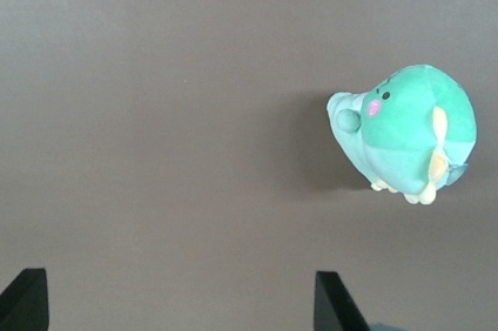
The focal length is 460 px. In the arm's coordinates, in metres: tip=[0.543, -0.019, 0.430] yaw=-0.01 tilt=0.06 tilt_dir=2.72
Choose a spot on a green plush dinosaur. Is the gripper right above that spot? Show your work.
Green plush dinosaur: pixel (405, 129)
Spot straight below the gripper: (220, 131)
Gap right in the image ~ 0.174 m
Gap up in the image ~ 0.023 m
Image right, in the arm's axes = (cos(yaw), sin(yaw)) = (cos(-0.01), sin(-0.01)) = (1.000, -0.010)
Image up, in the arm's axes = (-sin(yaw), cos(yaw)) = (0.010, 1.000)
Move = gap right * image right + gap up * image up = 0.174 * (1.000, -0.010) + 0.023 * (0.010, 1.000) = (0.174, 0.021) m
Goal = tip + move = (0.543, -0.019) + (0.174, 0.021) = (0.717, 0.002) m
Distance to move = sqrt(0.174**2 + 0.021**2) = 0.175 m
Lined up (within 0.02 m)? 0.175 >= 0.02, so no
